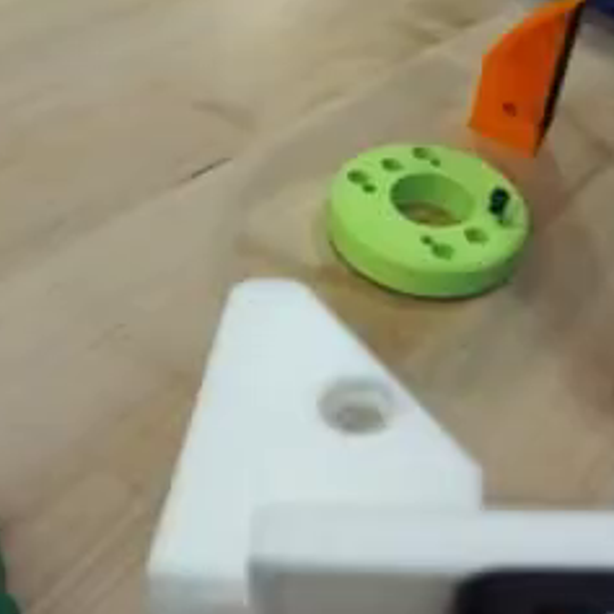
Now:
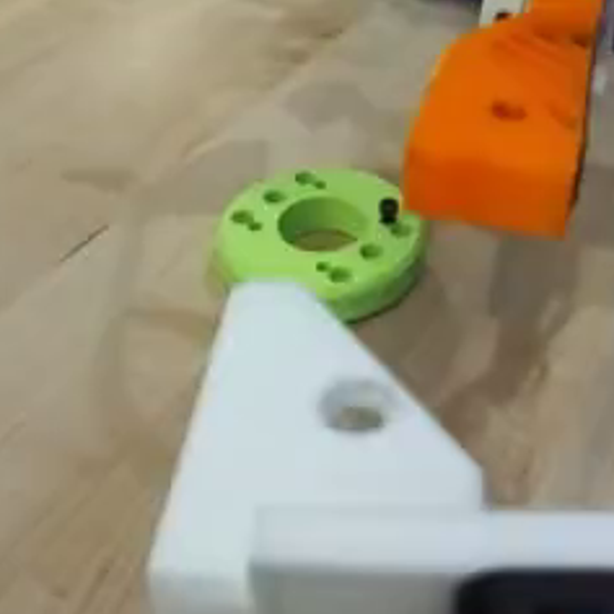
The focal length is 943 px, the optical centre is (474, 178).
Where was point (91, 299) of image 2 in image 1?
[204, 223]
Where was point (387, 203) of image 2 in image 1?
[498, 193]
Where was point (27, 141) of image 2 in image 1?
[165, 64]
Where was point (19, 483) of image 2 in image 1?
[113, 378]
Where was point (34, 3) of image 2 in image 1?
out of view
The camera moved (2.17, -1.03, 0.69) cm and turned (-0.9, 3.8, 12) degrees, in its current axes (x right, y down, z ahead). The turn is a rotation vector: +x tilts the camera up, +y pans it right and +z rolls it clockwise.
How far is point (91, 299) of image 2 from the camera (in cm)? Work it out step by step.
In image 1: (204, 223)
Lens distortion: small
Without the rotation = (204, 223) rotated by (0.9, -3.8, -12) degrees = (150, 272)
Parallax in x = 150 − 91 = 59 px
Pixels from centre = 150 − 474 = -324 px
Depth = (focal length × move right − pixels from centre × move ahead) ÷ parallax = (943 × 2.17 − (-324) × 0.69) ÷ 59 = (2046.31 − (-223.56)) ÷ 59 = 2269.87 ÷ 59 = 38.5 cm
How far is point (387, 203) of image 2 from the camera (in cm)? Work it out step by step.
In image 1: (498, 193)
Lens distortion: small
Without the rotation = (498, 193) rotated by (0.9, -3.8, -12) degrees = (437, 180)
Parallax in x = 437 − 387 = 50 px
Pixels from centre = 437 − 474 = -37 px
Depth = (focal length × move right − pixels from centre × move ahead) ÷ parallax = (943 × 2.17 − (-37) × 0.69) ÷ 50 = (2046.31 − (-25.53)) ÷ 50 = 2071.84 ÷ 50 = 41.4 cm
